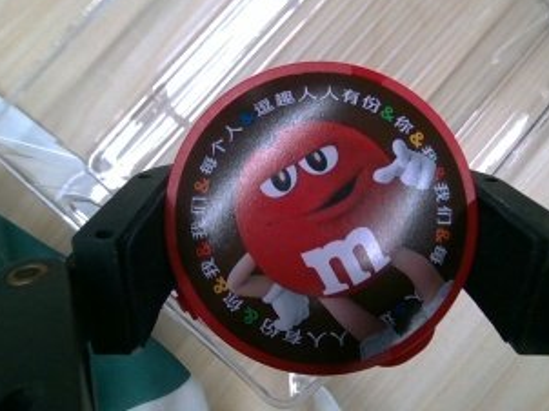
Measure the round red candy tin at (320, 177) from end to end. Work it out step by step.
True size ≈ 6.1 cm
Opposite edges: (320, 62), (320, 373)
Size in the image = 373 − 62 = 311 px
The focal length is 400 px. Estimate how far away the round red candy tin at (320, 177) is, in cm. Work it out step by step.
Distance = focal length × true size / size in the image = 400 × 6.1 / 311 = 7.8 cm
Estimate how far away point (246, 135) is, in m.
0.077
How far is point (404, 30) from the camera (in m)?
0.232
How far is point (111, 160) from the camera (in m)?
0.225
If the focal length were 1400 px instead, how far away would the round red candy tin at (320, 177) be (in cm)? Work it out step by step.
Distance = focal length × true size / size in the image = 1400 × 6.1 / 311 = 27.5 cm
